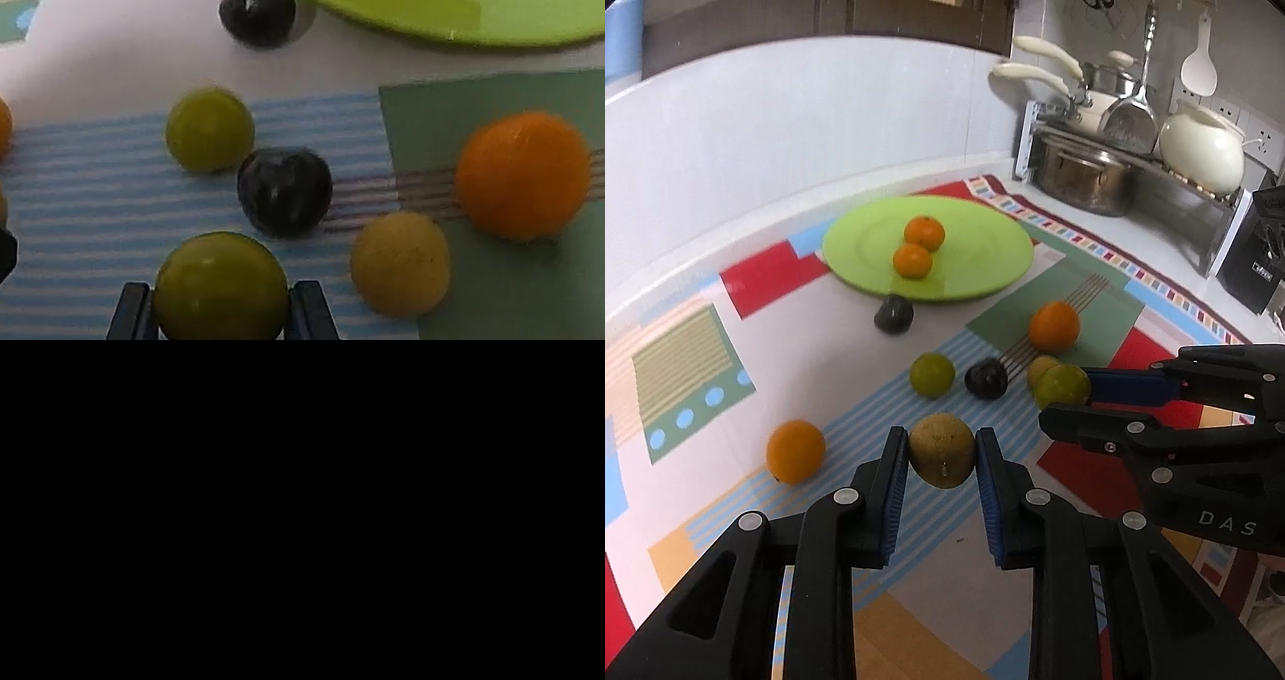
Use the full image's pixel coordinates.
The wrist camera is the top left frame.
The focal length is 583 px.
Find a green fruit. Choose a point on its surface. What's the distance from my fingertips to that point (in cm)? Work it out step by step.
Where the fingertips would meet: at (225, 302), depth ≈ 12.9 cm
Green fruit: at (222, 292), depth ≈ 10.2 cm
Ahead = object depth − fingertip depth = 10.2 − 12.9 = -2.7 cm
Right of the fingertips ≈ -0.1 cm
Down from the fingertips ≈ -1.0 cm
Total distance = √(ahead² + right² + down²) = √((-2.7)² + (-0.1)² + (-1.0)²) = 2.9 cm
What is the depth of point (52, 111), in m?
0.23
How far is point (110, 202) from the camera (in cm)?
19.6
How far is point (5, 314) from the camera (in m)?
0.17
